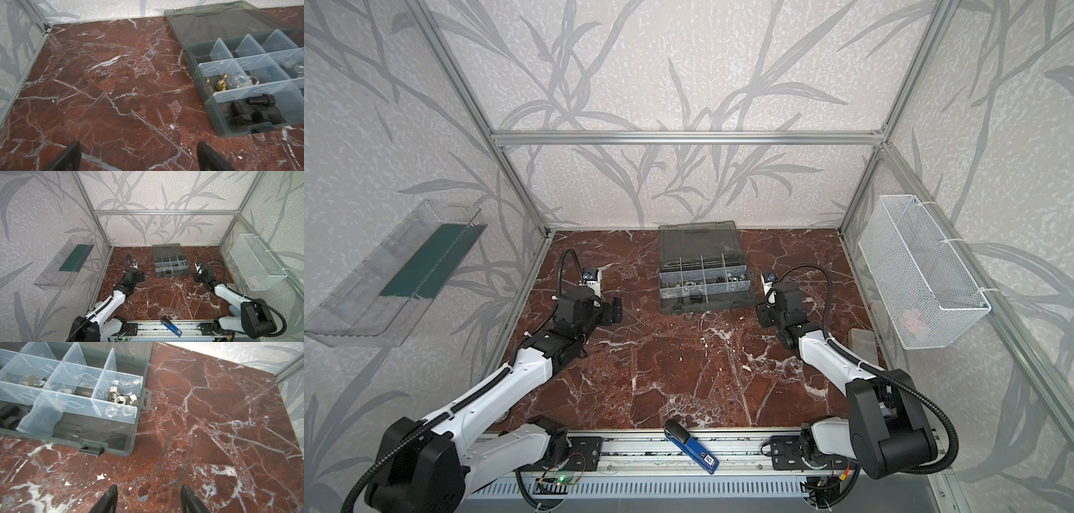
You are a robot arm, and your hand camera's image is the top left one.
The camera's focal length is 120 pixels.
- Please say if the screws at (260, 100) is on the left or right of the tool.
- Looks like right.
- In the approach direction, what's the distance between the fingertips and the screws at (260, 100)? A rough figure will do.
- 6 inches forward.
